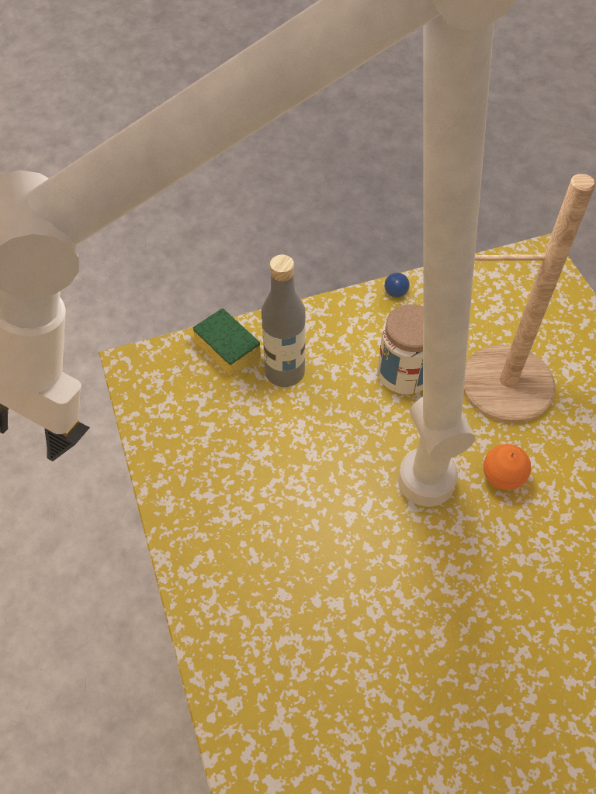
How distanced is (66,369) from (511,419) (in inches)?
51.02

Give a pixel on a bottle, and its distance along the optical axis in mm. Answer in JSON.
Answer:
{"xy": [283, 326], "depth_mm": 1065}

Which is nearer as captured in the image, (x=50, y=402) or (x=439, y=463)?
(x=50, y=402)

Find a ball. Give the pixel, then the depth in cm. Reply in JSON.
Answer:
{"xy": [396, 284], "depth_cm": 124.6}

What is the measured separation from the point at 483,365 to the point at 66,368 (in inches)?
48.71

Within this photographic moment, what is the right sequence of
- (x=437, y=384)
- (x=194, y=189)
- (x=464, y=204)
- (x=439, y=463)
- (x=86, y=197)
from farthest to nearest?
(x=194, y=189) > (x=439, y=463) > (x=437, y=384) > (x=464, y=204) > (x=86, y=197)

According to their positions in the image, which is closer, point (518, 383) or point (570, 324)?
point (518, 383)

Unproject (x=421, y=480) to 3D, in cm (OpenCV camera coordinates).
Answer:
(16.1, 10.9, 105.0)

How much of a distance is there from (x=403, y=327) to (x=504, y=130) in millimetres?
1756

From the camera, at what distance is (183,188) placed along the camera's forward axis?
7.999 feet

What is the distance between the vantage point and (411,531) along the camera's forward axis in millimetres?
1053

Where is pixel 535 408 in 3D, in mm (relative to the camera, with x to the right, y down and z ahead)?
(340, 16, 1143)

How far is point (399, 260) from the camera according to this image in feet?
7.447

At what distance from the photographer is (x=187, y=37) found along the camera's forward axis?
113.34 inches

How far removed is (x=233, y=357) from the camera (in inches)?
45.87

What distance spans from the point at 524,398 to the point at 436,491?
0.218m

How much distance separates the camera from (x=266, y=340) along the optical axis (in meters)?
1.106

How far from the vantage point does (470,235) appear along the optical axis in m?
0.662

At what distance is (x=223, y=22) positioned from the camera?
2.930m
